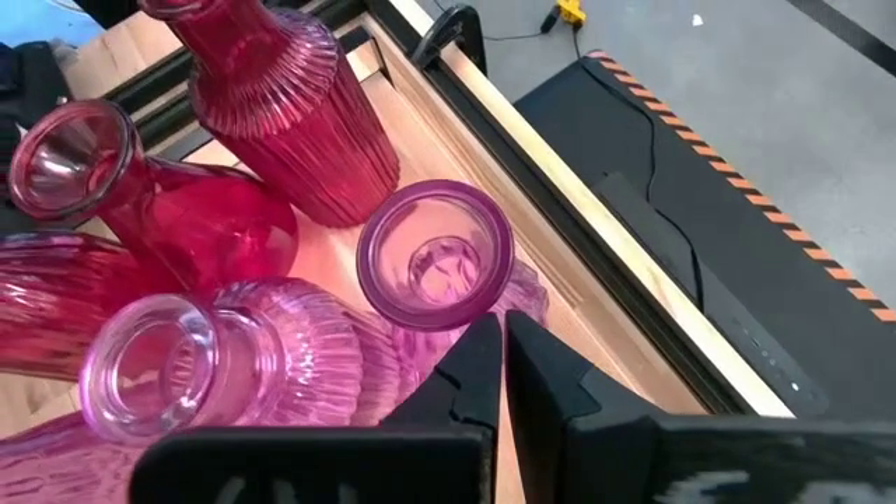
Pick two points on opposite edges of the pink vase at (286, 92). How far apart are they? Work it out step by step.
Physical span: about 5.4 cm
Endpoints: (210, 132), (346, 62)
Span in pixels = sqrt((346 - 210)^2 + (132 - 62)^2) = 153 px
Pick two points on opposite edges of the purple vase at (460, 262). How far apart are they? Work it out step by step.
Physical span: about 3.8 cm
Endpoints: (376, 309), (511, 235)
Span in pixels = sqrt((511 - 376)^2 + (309 - 235)^2) = 154 px
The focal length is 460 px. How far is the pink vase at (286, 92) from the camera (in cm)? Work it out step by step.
Depth = focal length * physical span / span in pixels = 460 * 5.4 / 153 = 16.2 cm
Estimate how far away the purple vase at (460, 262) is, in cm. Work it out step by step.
Depth = focal length * physical span / span in pixels = 460 * 3.8 / 154 = 11.4 cm
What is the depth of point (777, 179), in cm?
121.8
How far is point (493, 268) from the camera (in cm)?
11.4
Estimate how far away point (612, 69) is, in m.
1.383
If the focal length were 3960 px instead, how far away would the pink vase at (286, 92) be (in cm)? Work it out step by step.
Depth = focal length * physical span / span in pixels = 3960 * 5.4 / 153 = 139.8 cm
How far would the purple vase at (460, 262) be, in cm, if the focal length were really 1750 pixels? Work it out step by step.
Depth = focal length * physical span / span in pixels = 1750 * 3.8 / 154 = 43.2 cm
